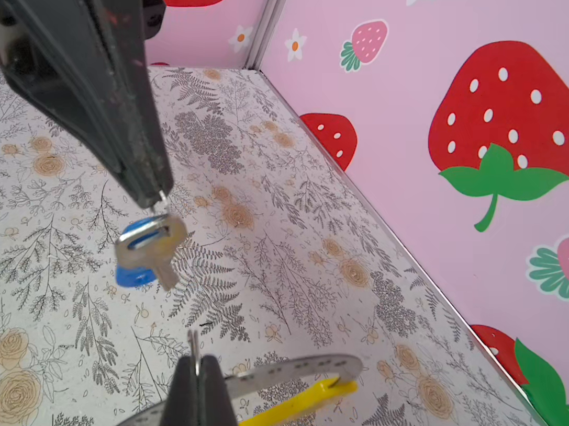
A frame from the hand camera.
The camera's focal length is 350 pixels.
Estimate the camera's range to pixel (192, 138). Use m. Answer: 0.558 m.
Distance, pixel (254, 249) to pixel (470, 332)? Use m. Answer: 0.310 m.
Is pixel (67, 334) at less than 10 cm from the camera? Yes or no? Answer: No.
